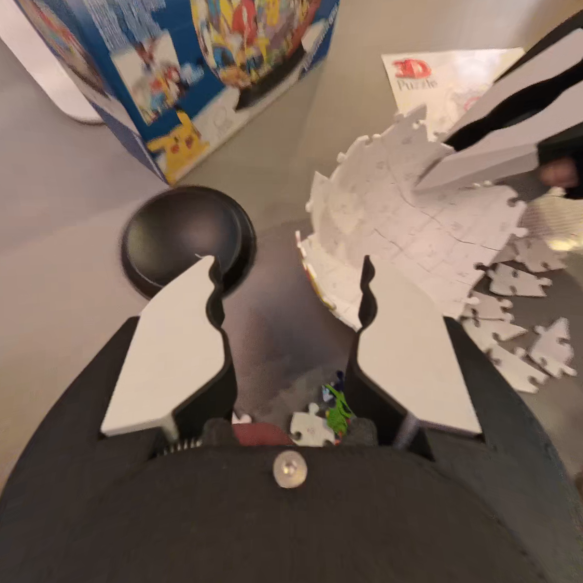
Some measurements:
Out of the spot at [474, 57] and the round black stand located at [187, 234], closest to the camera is the round black stand located at [187, 234].
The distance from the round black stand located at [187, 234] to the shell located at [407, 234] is 6 inches.
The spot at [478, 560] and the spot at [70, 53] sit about 8 inches from each other.
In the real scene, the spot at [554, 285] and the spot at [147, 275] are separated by 12 inches, point to point.
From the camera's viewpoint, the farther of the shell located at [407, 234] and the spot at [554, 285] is the spot at [554, 285].
